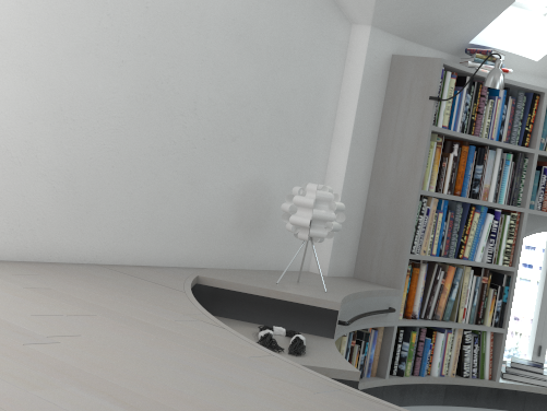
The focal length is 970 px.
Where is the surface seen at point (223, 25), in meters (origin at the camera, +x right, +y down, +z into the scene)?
(-0.25, -0.90, 4.80)

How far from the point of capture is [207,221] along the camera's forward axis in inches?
195

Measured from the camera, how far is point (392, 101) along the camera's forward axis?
5.77m

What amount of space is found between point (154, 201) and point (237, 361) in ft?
6.09

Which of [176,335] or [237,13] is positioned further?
[237,13]

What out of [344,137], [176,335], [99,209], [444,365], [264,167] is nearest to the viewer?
[176,335]

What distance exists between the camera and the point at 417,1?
5.45m

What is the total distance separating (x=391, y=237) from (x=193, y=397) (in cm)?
344

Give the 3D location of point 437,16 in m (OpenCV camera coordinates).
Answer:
(0.98, -1.12, 5.70)

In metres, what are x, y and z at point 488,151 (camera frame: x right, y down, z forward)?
(1.35, -0.34, 6.08)

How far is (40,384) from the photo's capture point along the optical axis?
226 cm

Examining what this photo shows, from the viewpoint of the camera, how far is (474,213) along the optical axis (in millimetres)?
6020

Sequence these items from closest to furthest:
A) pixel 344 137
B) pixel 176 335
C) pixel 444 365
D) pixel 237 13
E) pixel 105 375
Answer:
pixel 105 375 → pixel 176 335 → pixel 237 13 → pixel 344 137 → pixel 444 365

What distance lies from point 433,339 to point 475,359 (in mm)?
359

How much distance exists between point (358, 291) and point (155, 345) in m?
2.42

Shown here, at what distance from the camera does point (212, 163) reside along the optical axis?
4.91 metres

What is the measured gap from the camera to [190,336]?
3147 mm

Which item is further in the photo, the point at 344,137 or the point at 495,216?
the point at 495,216

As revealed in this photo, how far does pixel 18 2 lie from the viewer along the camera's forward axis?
12.6 feet

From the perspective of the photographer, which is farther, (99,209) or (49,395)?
(99,209)

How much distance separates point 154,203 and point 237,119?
684 mm

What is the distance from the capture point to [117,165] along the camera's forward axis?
4412mm

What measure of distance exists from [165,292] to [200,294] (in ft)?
2.33
